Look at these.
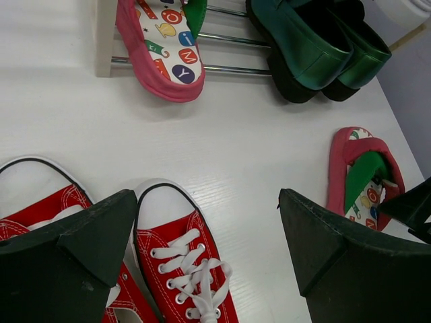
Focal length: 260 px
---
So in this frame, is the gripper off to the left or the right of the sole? left
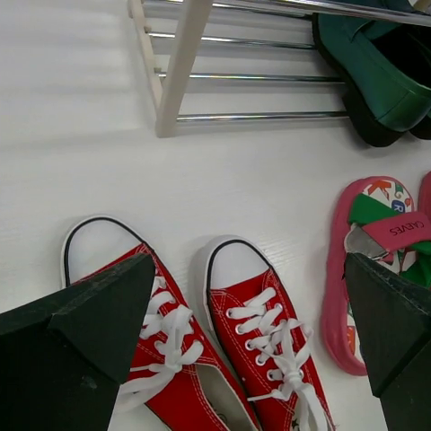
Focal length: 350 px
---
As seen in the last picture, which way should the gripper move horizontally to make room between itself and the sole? left
